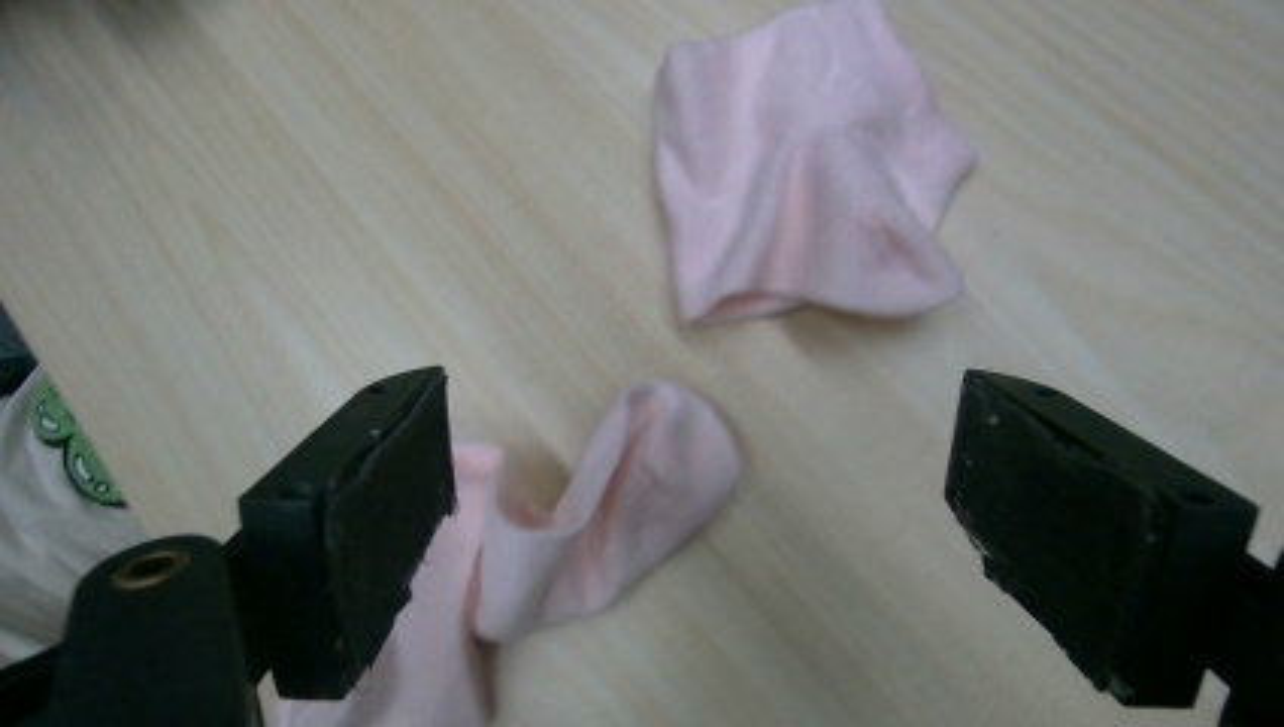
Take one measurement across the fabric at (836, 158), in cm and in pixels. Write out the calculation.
Actual size ≈ 9.2 cm
Opposite edges: (658, 167), (973, 152)
Apparent size = √((973 - 658)² + (167 - 152)²) = 315 px
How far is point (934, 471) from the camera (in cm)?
17.3
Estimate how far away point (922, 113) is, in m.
0.19
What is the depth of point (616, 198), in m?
0.20
